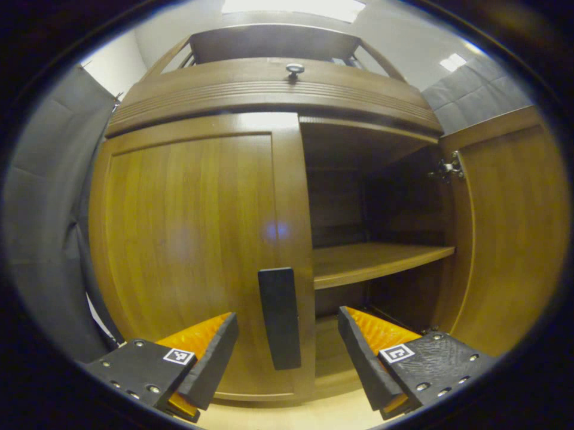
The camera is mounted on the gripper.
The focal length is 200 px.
which one is more distant pixel [370, 322] or pixel [412, 200] -> pixel [412, 200]
what is distance of pixel [189, 280] to the camera
I need it in centimeters. -> 18.2
How far would I have to move to get from pixel [426, 266] to pixel [412, 200] in a straight line? I need it in centimeters. -> 18.4
Depth estimate for pixel [187, 107], please. I need it in centimeters. -> 17.9
